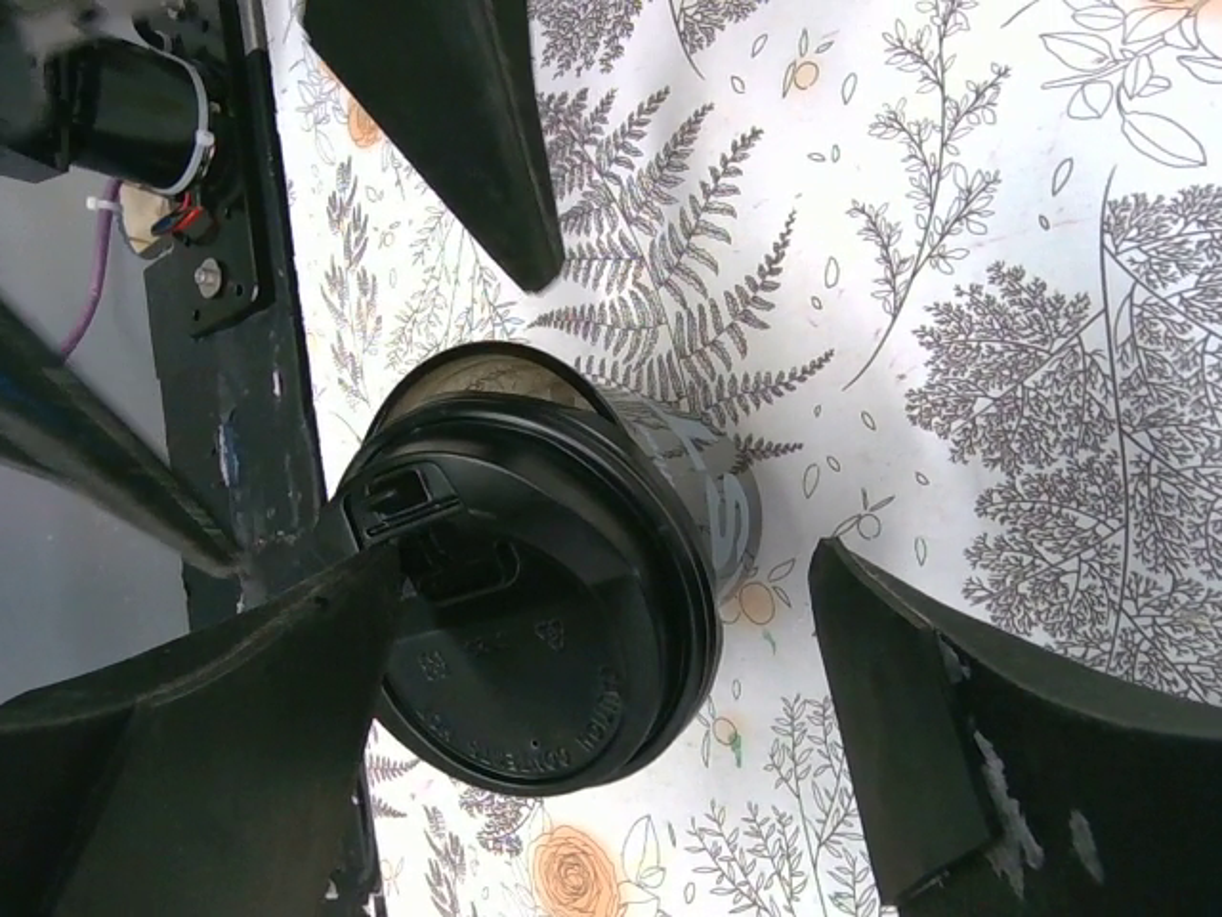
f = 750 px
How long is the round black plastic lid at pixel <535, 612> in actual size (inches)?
3.7in.
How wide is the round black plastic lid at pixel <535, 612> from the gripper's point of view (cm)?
5.8cm.
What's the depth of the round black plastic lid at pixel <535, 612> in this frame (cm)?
13.9cm.
